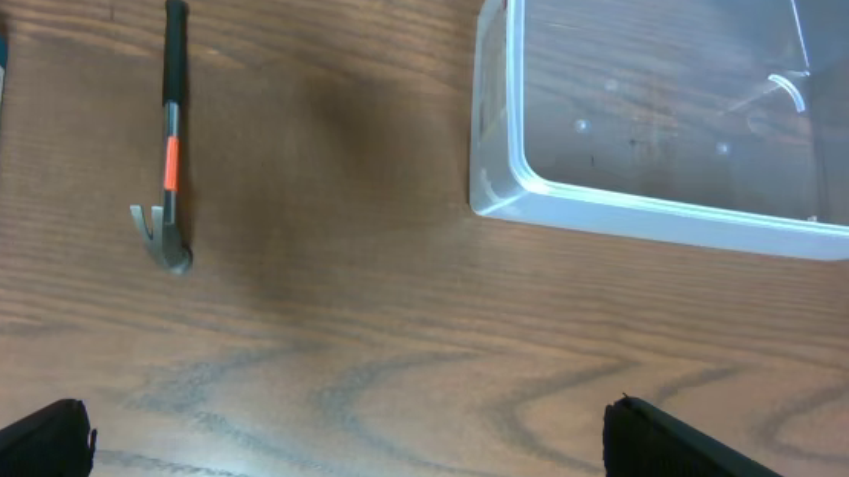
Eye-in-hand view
The container at (660, 106) has a depth from the camera of 15.1 in.
The lateral offset of the container at (660, 106) from the gripper fingertips is 9.1 in to the right.
